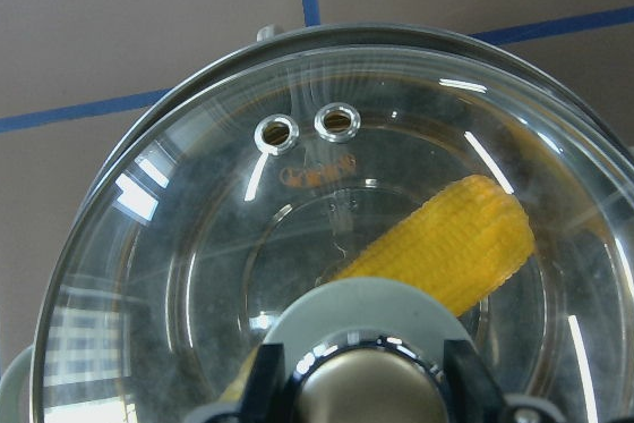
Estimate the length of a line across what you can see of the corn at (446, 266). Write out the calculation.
Real size: about 4.8 cm
Endpoints: (408, 216), (474, 303)
Size in pixels = sqrt((474 - 408)^2 + (303 - 216)^2) = 109 px
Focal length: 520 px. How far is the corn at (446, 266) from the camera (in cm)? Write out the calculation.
Distance = focal length * real size / size in pixels = 520 * 4.8 / 109 = 22.9 cm
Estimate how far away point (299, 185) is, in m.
0.239
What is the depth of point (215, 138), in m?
0.216
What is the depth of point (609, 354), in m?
0.216
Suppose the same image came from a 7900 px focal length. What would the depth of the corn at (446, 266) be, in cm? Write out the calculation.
Distance = focal length * real size / size in pixels = 7900 * 4.8 / 109 = 347.9 cm
